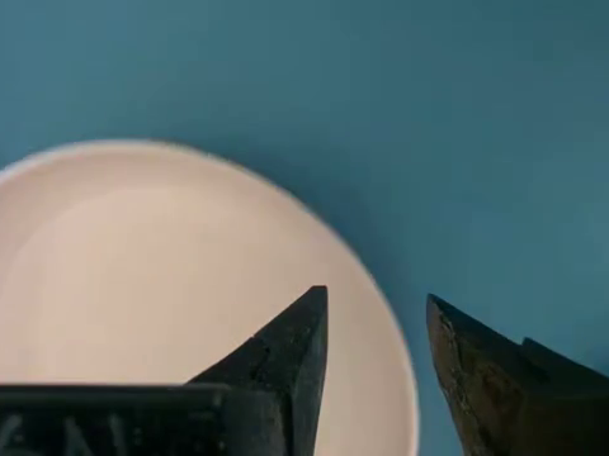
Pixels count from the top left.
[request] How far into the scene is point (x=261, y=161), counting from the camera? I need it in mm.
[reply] approx. 157mm
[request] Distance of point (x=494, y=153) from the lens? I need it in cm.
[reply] approx. 14.3cm
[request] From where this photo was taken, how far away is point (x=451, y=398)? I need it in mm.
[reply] approx. 86mm
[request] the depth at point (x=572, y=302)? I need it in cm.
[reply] approx. 14.6cm
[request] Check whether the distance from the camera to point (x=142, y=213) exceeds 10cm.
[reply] yes
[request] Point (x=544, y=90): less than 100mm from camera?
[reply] no
